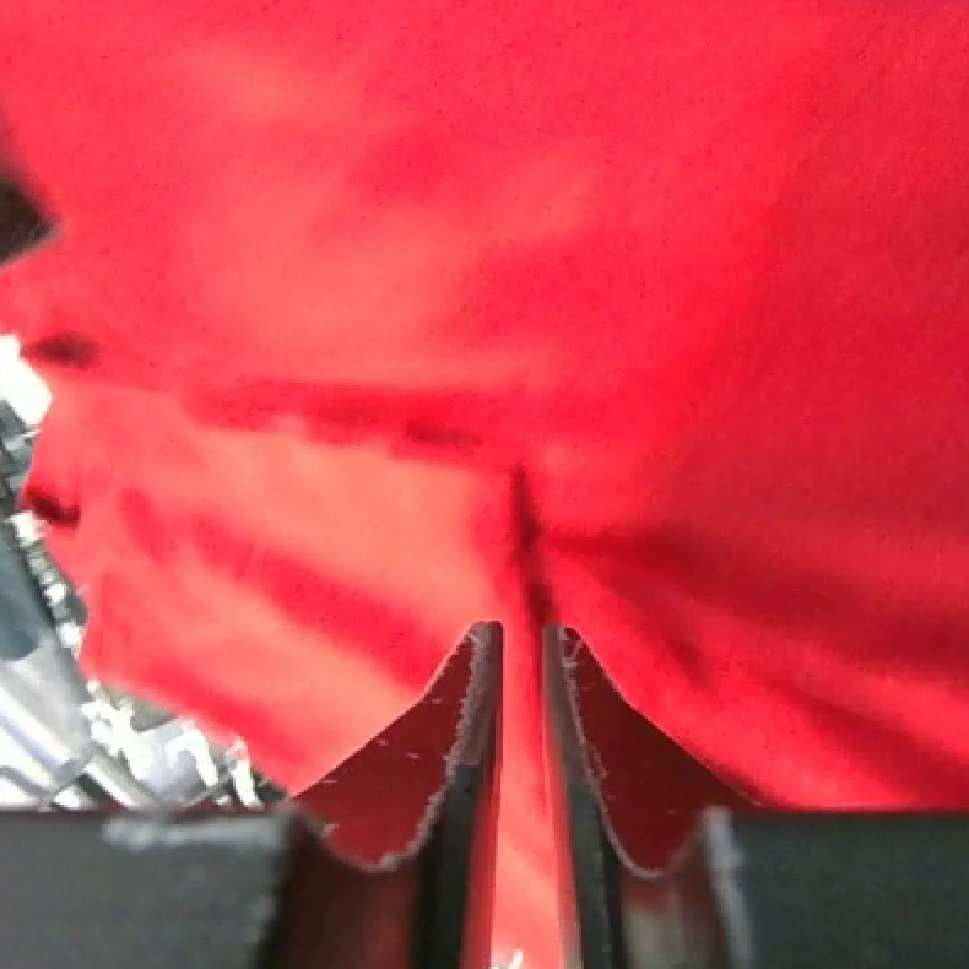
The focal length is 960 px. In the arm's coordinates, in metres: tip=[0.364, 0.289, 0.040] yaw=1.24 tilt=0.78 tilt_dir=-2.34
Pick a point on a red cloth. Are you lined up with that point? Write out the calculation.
Red cloth: pixel (820, 337)
Spot straight below the gripper: (624, 571)
Offset right in the picture: about 0.027 m
Offset up in the picture: about 0.048 m
Picture right, in the arm's axes = (cos(yaw), sin(yaw)) = (cos(1.24), sin(1.24)) = (0.325, 0.946)
Picture up, in the arm's axes = (-sin(yaw), cos(yaw)) = (-0.946, 0.325)
Move = offset right * picture right + offset up * picture up = 0.027 * (0.325, 0.946) + 0.048 * (-0.946, 0.325) = (-0.037, 0.041) m
Goal = tip + move = (0.364, 0.289) + (-0.037, 0.041) = (0.327, 0.330) m
Distance to move = sqrt((-0.037)^2 + 0.041^2) = 0.055 m
Lined up (within 0.02 m)? 0.055 >= 0.02, so no
